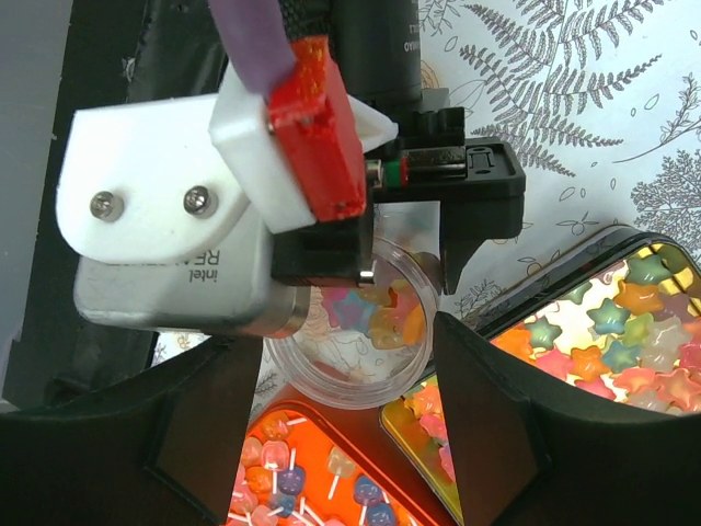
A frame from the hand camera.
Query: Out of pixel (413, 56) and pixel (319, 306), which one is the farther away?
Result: pixel (319, 306)
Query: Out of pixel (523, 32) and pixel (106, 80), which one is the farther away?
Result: pixel (106, 80)
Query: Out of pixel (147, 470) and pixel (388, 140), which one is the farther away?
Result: pixel (388, 140)
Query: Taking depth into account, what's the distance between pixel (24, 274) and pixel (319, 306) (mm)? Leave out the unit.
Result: 287
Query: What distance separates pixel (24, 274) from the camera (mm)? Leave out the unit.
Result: 347
